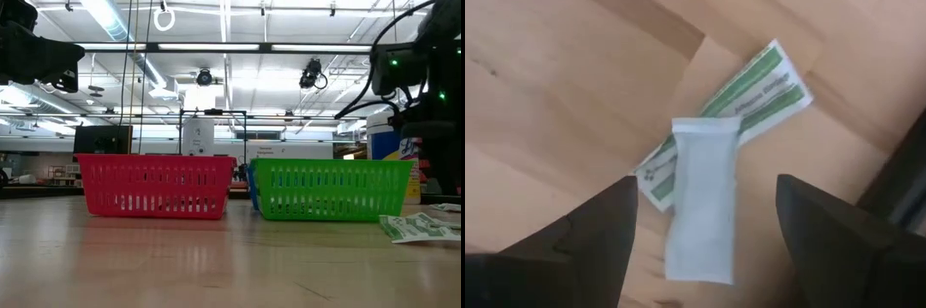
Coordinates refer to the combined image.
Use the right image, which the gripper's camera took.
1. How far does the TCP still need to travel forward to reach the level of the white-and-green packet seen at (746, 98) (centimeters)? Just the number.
4.7
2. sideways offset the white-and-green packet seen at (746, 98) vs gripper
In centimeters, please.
1.9 right
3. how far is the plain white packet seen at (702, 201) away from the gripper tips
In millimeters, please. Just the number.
50
